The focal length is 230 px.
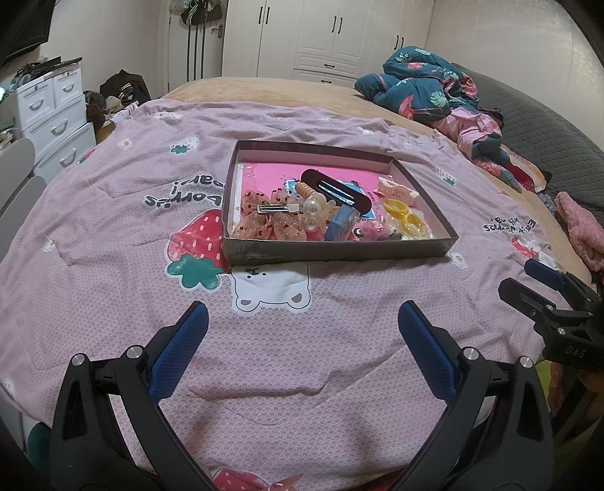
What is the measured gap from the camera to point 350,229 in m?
0.278

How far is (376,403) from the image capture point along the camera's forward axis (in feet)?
0.485

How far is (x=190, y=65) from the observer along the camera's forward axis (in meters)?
2.180

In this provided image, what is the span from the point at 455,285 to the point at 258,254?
249mm

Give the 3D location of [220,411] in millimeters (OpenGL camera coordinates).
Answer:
(-59, -123, -127)

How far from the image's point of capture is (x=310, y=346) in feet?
0.589

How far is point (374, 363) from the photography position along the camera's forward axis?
17.4cm

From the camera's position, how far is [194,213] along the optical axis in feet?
0.893

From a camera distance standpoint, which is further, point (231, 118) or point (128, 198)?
point (231, 118)

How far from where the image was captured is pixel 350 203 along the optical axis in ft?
1.054

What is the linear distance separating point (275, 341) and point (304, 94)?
1.128m

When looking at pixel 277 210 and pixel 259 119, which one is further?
pixel 259 119

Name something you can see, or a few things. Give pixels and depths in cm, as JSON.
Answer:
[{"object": "pink quilt", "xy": [113, 226], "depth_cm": 22.7}, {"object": "accessory box", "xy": [332, 253], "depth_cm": 23.9}]

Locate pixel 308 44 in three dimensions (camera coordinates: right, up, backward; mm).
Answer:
(72, 2153, -1881)

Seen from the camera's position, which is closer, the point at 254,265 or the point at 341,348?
the point at 341,348

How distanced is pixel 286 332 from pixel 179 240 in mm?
155

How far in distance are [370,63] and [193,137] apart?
274.1cm

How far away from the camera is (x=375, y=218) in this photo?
1.067 feet
